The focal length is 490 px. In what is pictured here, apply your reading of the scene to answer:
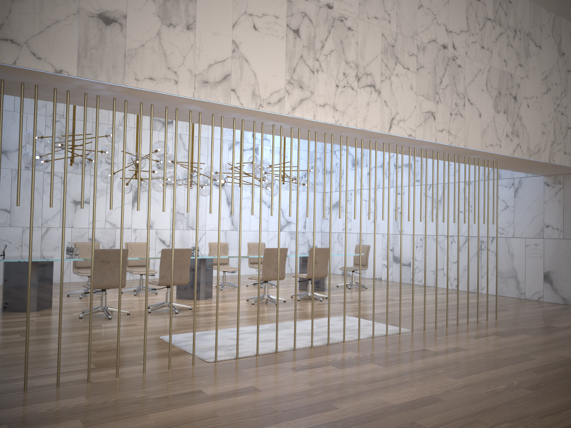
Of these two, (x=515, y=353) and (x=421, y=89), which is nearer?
(x=515, y=353)

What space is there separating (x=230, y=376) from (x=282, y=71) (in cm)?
301

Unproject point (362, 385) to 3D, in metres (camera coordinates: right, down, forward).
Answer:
(0.66, 1.48, 4.24)

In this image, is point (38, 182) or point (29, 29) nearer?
point (29, 29)

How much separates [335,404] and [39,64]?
343cm

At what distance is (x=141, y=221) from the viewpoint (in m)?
12.3

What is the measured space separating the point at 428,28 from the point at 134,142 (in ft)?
26.6

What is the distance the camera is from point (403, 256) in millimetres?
12790

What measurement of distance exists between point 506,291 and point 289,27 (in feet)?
25.9

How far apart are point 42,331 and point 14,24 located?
3896 mm

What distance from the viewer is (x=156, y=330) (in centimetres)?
630

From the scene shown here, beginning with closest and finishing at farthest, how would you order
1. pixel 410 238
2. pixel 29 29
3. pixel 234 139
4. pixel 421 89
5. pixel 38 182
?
pixel 29 29
pixel 234 139
pixel 421 89
pixel 38 182
pixel 410 238

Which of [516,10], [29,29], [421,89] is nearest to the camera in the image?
[29,29]

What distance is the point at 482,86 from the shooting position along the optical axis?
276 inches

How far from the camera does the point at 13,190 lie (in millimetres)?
10700

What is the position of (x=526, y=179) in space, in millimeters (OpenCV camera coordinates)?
(4950, -706, 10174)

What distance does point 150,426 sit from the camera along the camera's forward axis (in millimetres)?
3294

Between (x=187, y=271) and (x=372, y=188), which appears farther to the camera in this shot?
(x=372, y=188)

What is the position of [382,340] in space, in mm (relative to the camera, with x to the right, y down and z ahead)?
(1179, 1540, 6028)

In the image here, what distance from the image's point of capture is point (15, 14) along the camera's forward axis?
3.67 meters

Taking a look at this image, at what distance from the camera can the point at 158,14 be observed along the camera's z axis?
4.30m

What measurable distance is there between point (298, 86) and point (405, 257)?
8.49 metres

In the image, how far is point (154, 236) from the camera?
1248cm
